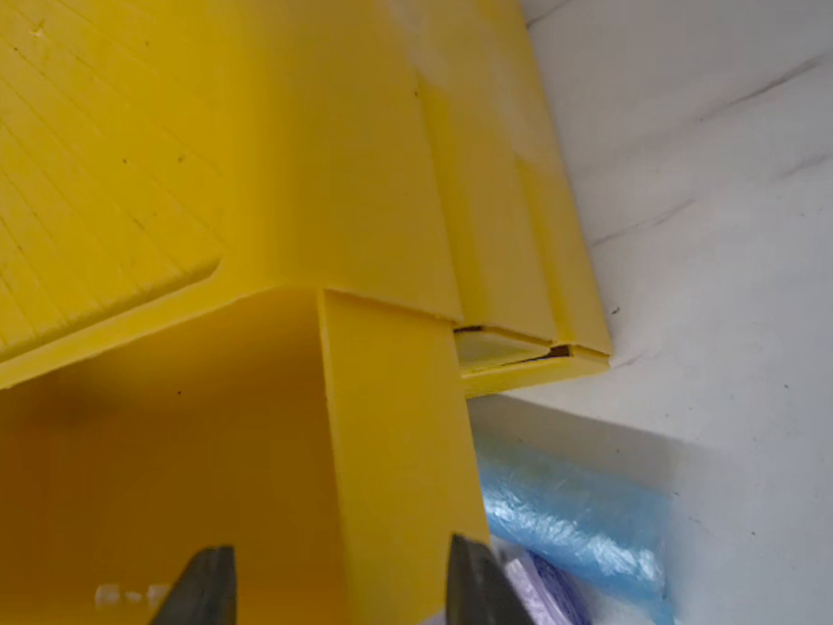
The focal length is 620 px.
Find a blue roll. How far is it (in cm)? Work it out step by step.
Pixel: (592, 520)
Edges: (557, 565), (608, 474)
Span in the image = √((608 - 557)² + (565 - 474)²) = 104 px
Actual span ≈ 3.9 cm
Distance = focal length · actual span / span in the image = 620 · 3.9 / 104 = 23.2 cm
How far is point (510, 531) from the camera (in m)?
0.263
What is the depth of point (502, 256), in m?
0.192
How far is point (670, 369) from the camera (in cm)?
26.4
